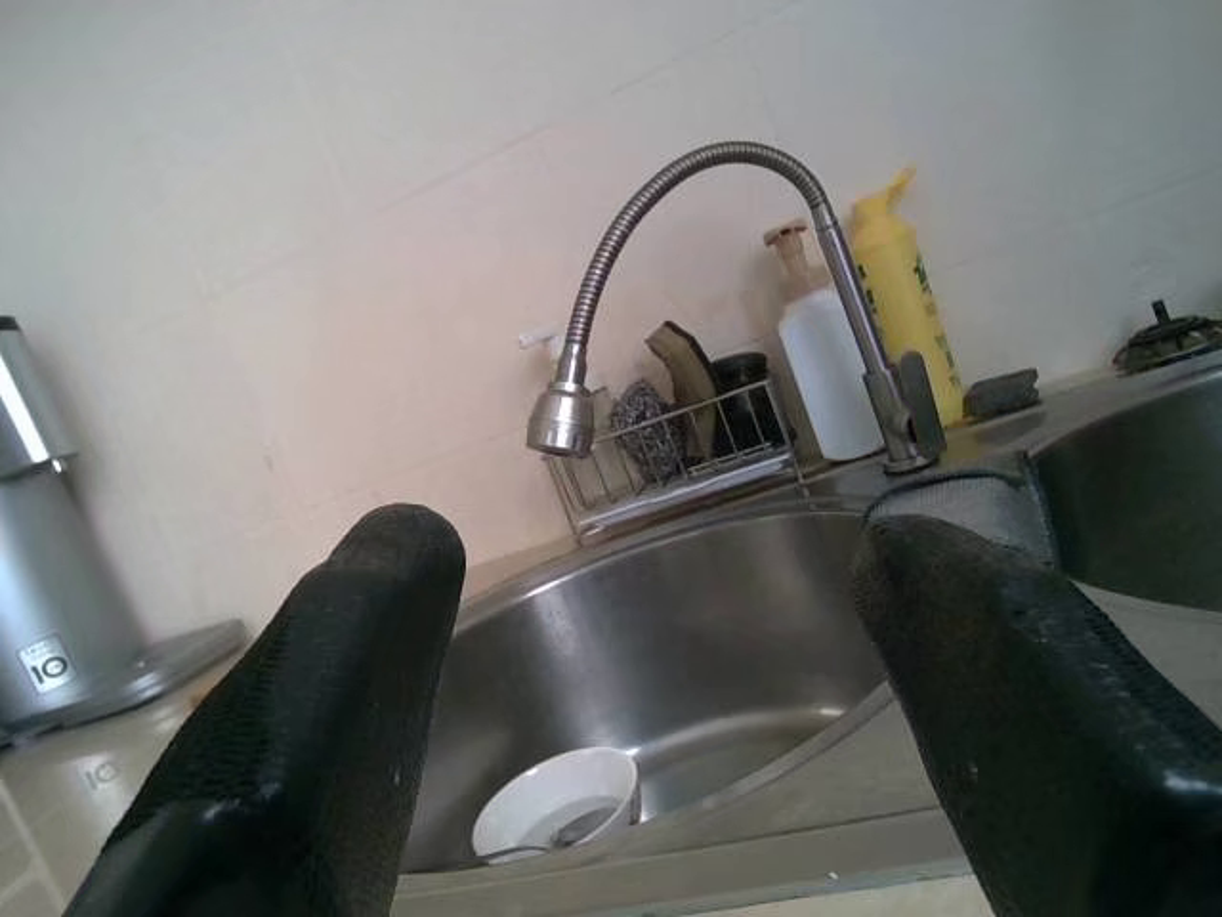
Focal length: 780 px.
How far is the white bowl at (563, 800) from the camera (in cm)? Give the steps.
Real size ~ 11.7 cm
Edge pixels: (474, 825), (639, 780)
Apparent size = sqrt((639 - 474)**2 + (825 - 780)**2) = 171 px
Distance = focal length * real size / apparent size = 780 * 11.7 / 171 = 53.4 cm
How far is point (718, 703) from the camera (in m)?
0.584
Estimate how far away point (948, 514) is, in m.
0.428
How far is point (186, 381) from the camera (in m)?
0.801
